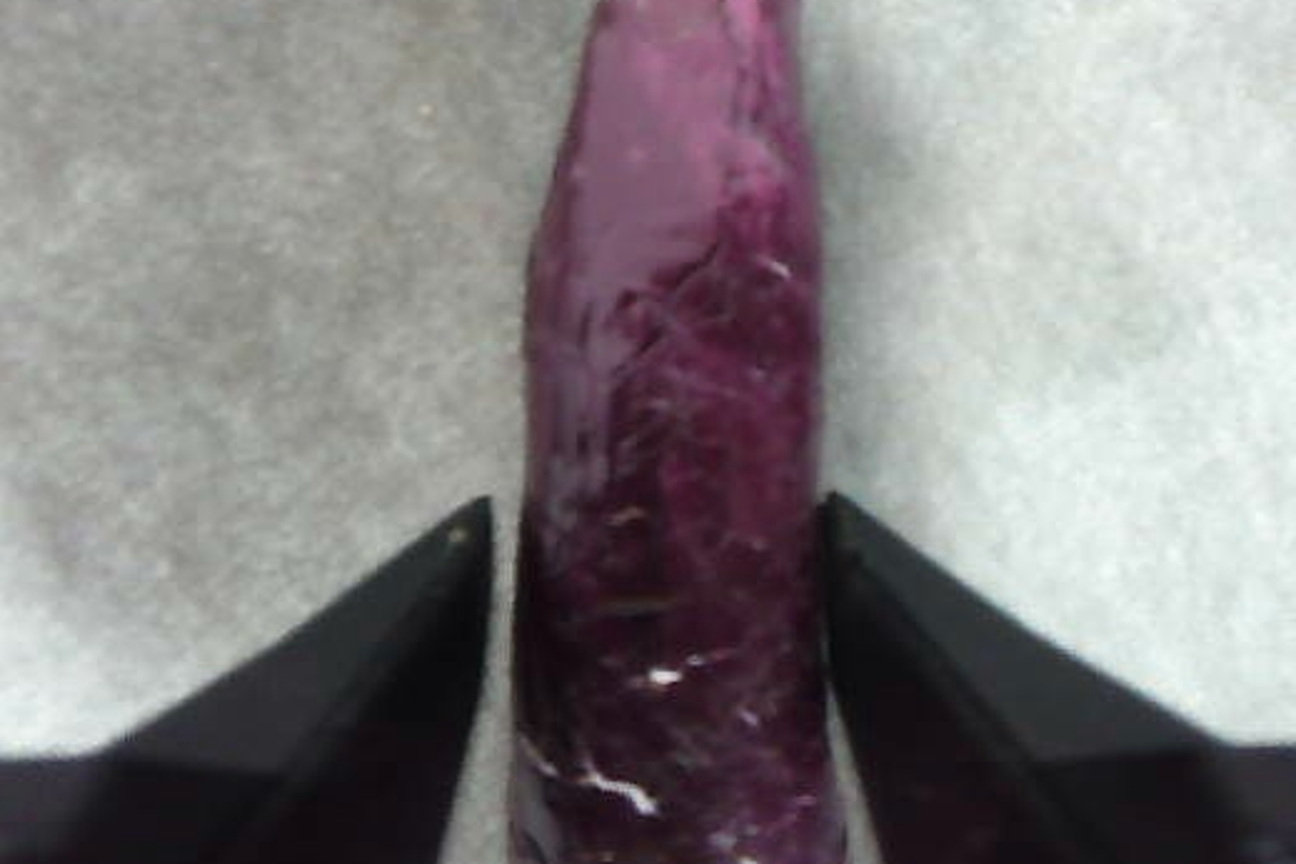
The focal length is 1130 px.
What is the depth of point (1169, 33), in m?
0.15
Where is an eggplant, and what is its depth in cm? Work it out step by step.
Location: (672, 325)
Endpoints: (525, 302), (817, 302)
Apparent size = 817 - 525 = 292 px
Physical size: about 2.9 cm
Distance = focal length * physical size / apparent size = 1130 * 2.9 / 292 = 11.2 cm
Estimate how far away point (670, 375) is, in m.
0.11
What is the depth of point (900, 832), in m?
0.10
